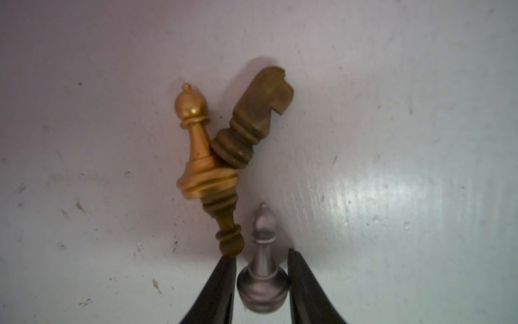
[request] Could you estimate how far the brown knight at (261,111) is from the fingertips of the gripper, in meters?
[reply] Approximately 0.073m.
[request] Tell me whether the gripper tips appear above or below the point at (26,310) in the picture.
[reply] Above.
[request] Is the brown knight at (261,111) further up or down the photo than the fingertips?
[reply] Up.
